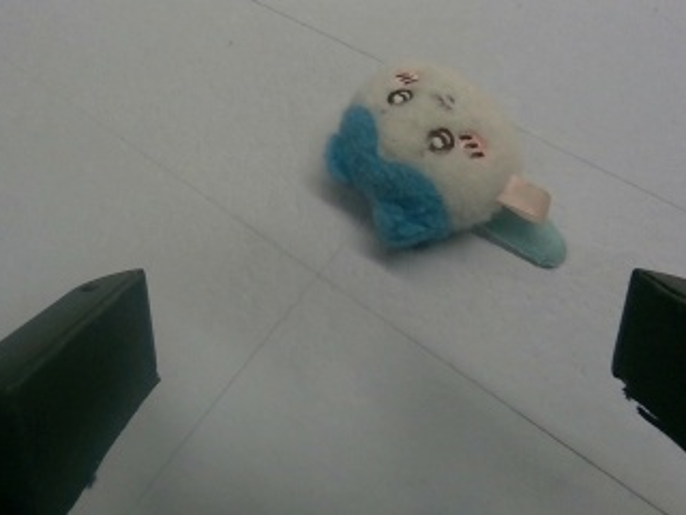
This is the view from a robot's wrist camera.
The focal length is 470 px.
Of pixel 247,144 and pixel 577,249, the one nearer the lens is pixel 577,249.
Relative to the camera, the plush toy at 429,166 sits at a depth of 140 mm.
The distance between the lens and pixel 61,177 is 186 mm.
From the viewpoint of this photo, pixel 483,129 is 142 mm away.
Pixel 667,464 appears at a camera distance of 132 mm.
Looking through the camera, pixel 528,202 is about 146 mm away.
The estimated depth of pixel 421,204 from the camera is 142 mm.
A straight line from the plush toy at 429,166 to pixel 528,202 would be 34 mm long.
